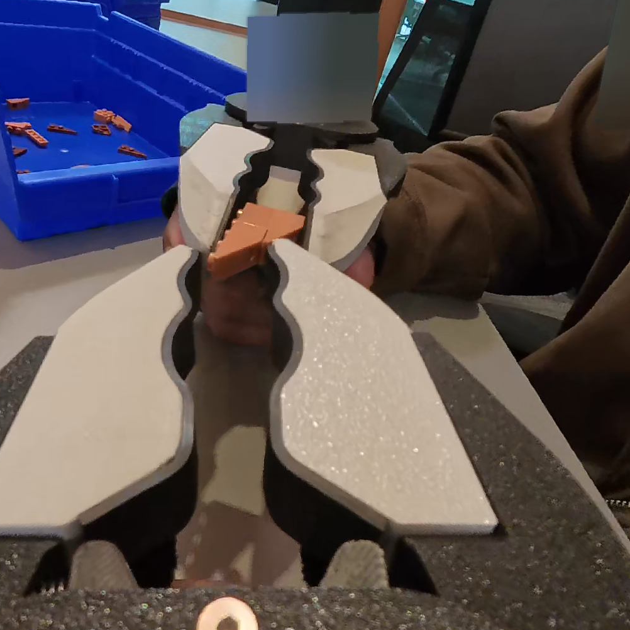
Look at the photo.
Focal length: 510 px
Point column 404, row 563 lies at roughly 2.6in from the camera.
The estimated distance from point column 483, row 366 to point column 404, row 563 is 11.6in.
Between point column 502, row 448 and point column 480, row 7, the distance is 39.7in.
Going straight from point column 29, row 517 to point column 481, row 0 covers 41.1in.
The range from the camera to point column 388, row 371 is 3.5in.
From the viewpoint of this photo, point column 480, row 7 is 35.1in away.
